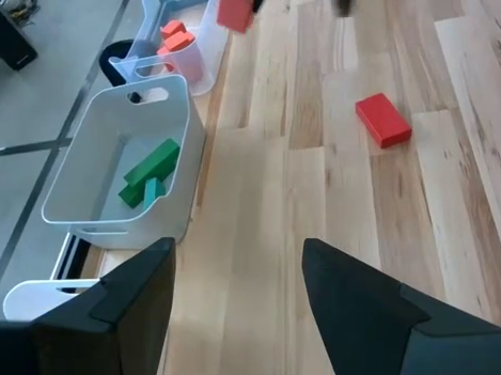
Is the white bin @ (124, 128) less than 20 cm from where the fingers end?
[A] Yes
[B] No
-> [B]
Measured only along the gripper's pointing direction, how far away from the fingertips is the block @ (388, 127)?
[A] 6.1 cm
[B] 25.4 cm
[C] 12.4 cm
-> [B]
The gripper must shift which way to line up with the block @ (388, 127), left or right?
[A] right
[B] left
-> [A]
